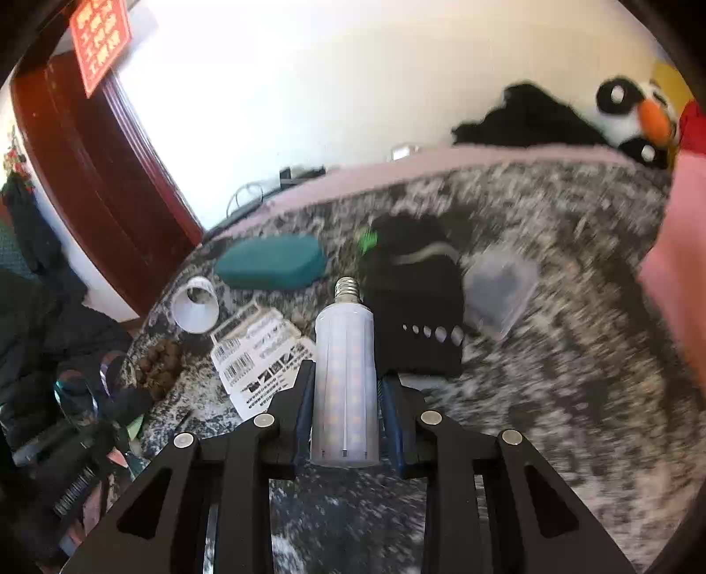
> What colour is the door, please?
Reddish brown
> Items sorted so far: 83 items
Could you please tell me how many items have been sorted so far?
So far, 83 items have been sorted.
> Roughly how much farther back than the white LED corn bulb seen at (345, 375) is the teal case seen at (271, 262) in cm? Roughly is fine.
18
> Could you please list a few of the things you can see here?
Light bulb, oblong case, printed packet, plush toy, door
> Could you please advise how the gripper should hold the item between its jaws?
Gently, without squeezing hard
